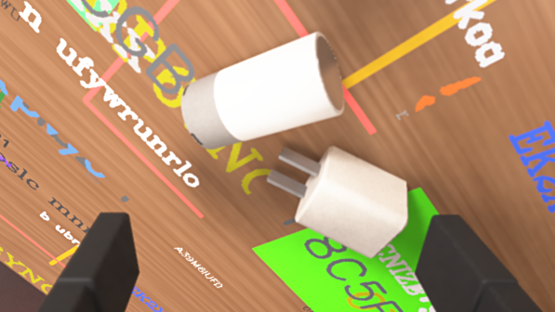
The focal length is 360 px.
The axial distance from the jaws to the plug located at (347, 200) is 1.5 centimetres.
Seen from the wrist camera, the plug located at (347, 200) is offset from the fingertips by 2.4 centimetres right.
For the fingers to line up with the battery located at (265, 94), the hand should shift 0.4 centimetres left.
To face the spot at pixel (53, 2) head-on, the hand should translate 8.5 centimetres left and 6.5 centimetres up.
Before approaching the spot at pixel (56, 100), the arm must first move 10.2 centimetres left and 2.2 centimetres up.
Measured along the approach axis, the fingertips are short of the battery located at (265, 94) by 1.9 centimetres.
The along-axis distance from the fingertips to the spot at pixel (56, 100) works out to 8.2 centimetres.
